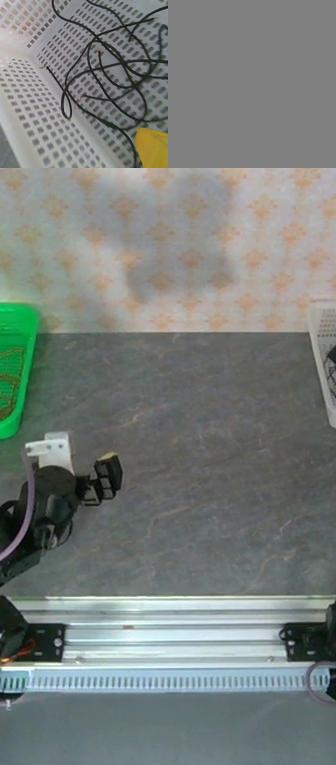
Q: Where's the white basket at (6, 88) relative to the claw, left or right? Return JSON.
A: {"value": "left"}
Q: Teleop check — nudging the hand 3.9cm forward, would it still be short of the white basket at (6, 88)? Return JSON.
A: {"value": true}
